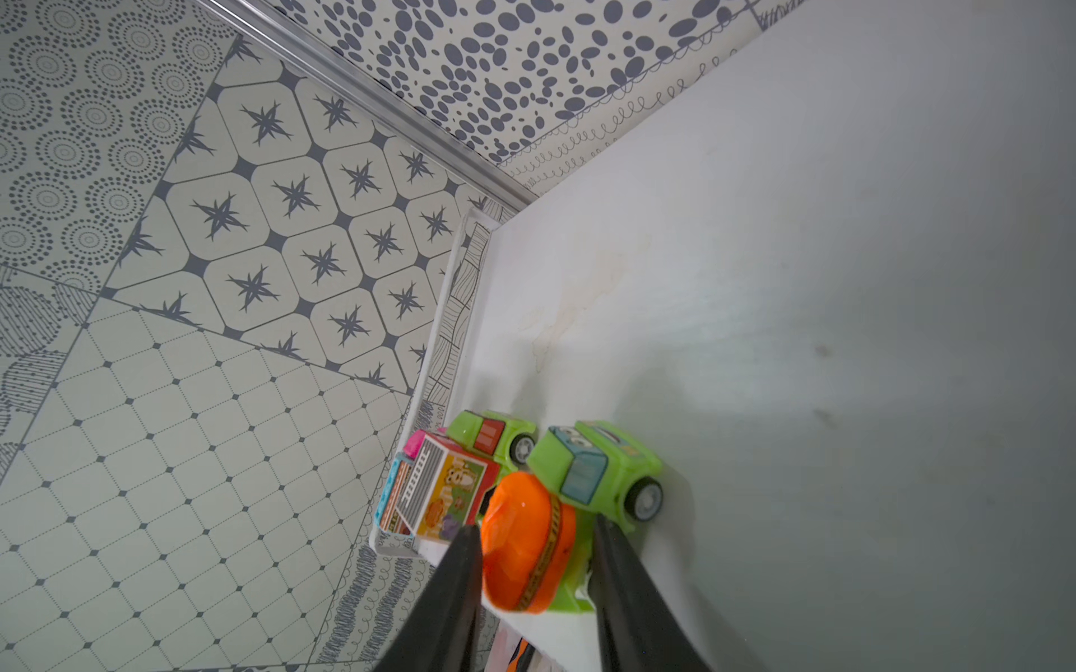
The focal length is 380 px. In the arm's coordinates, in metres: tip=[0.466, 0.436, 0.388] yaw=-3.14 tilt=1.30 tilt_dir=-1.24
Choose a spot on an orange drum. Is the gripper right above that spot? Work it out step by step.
Orange drum: at (528, 526)
Spot straight below the gripper: (535, 543)
Error right in the picture ≈ 0.002 m
Error up in the picture ≈ 0.003 m
Picture right, in the arm's axes = (cos(yaw), sin(yaw)) = (cos(-3.14), sin(-3.14)) = (-1.000, -0.002)
Picture up, in the arm's axes = (-sin(yaw), cos(yaw)) = (0.002, -1.000)
Move = error right × picture right + error up × picture up = 0.002 × (-1.000, -0.002) + 0.003 × (0.002, -1.000) = (-0.002, -0.003) m
New position = tip + move = (0.466, 0.436) + (-0.002, -0.003) = (0.464, 0.433) m
Distance to move = √((-0.002)² + (-0.003)²) = 0.004 m
Lined up (within 0.02 m)? 0.004 < 0.02, so yes
